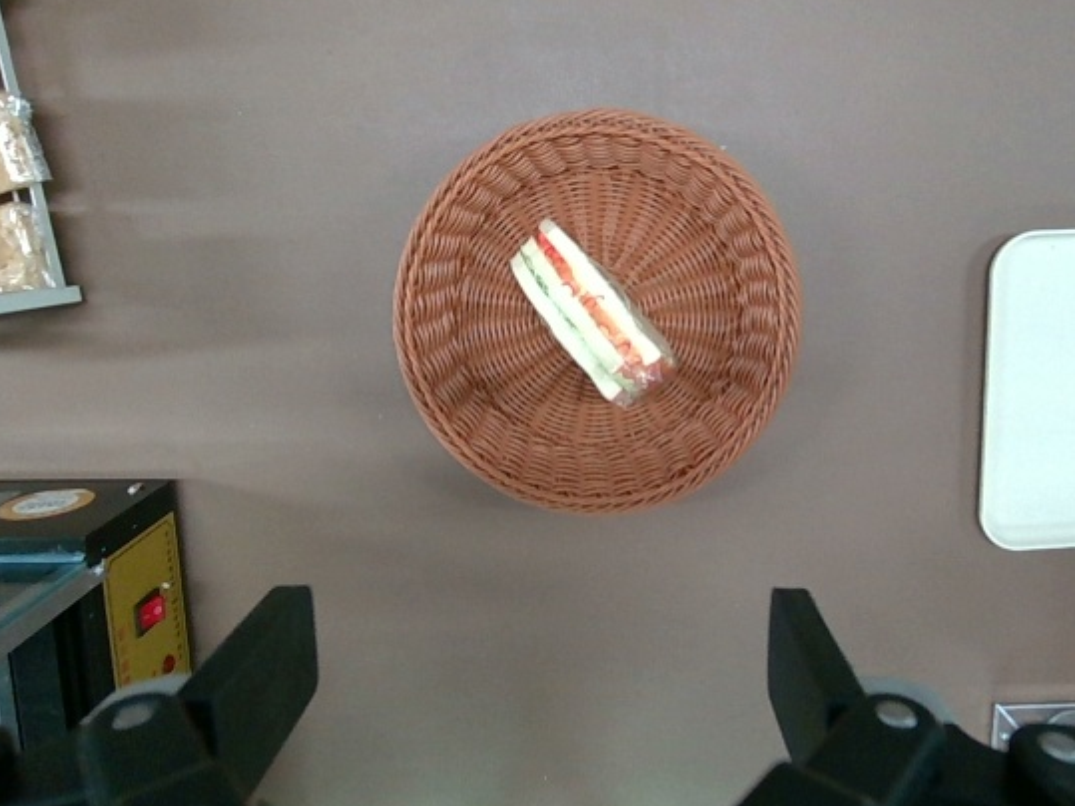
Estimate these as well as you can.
What's the actual width across the wicker basket?
Answer: around 29.1 centimeters
What's the depth of the wicker basket in this frame?
Answer: around 59.9 centimeters
the depth at the sandwich?
Answer: around 51.2 centimeters
